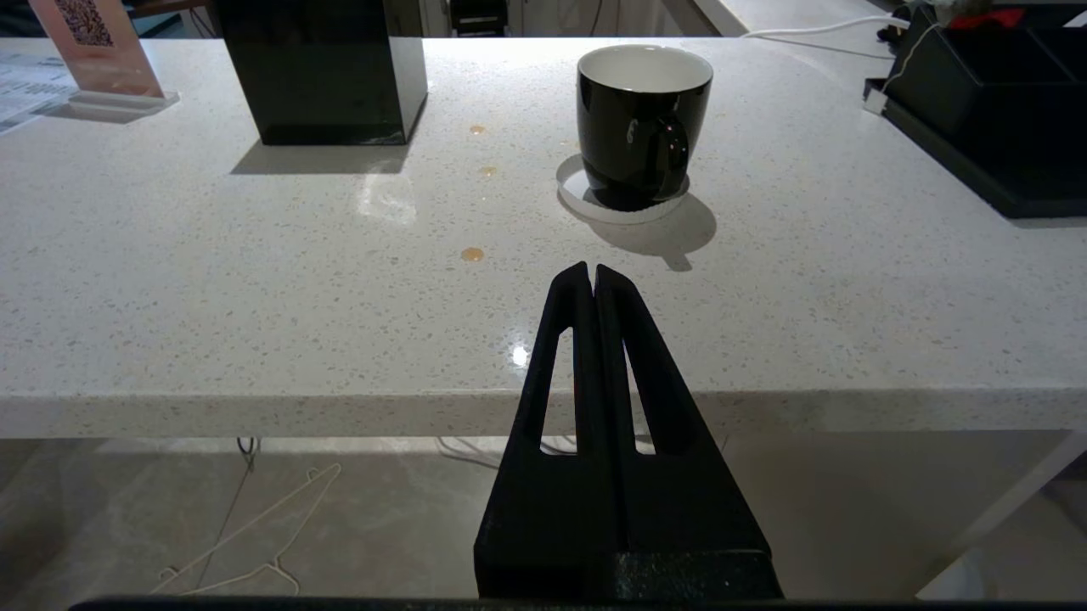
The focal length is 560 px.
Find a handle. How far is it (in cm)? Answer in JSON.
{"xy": [673, 134], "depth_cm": 34.7}
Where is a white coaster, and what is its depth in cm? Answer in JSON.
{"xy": [571, 176], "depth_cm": 43.6}
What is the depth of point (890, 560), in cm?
48.8
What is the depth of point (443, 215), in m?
0.411
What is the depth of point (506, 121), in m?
0.534
